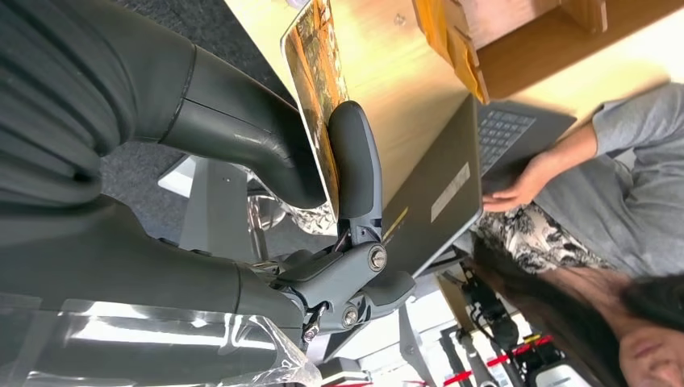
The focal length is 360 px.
Measured in 3D, the distance from the spot at pixel (678, 85) to the spot at pixel (581, 151) is 14.0 centimetres.
In terms of distance to the camera, between the spot at pixel (678, 85) and the spot at pixel (273, 40) the larger belongs to the spot at pixel (678, 85).
From the spot at pixel (605, 107) to the spot at pixel (657, 113) it is 6.7 centimetres.
